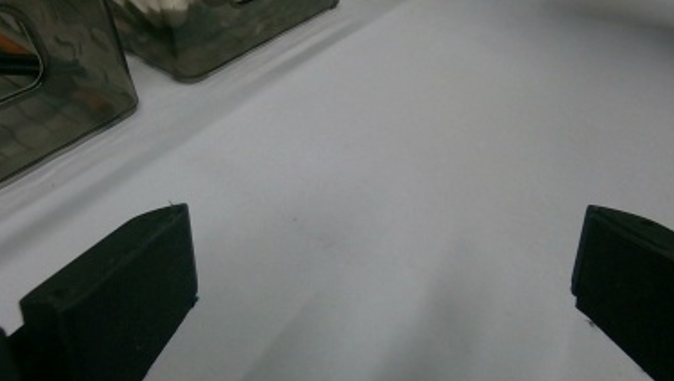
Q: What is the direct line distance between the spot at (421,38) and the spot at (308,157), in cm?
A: Approximately 15.0 centimeters.
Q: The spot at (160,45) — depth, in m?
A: 0.201 meters.
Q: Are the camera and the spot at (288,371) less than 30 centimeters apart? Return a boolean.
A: True
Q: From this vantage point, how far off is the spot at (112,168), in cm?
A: Estimated at 16.9 centimeters.
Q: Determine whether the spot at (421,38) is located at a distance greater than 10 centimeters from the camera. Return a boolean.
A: True
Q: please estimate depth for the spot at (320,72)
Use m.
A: Its depth is about 0.235 meters.
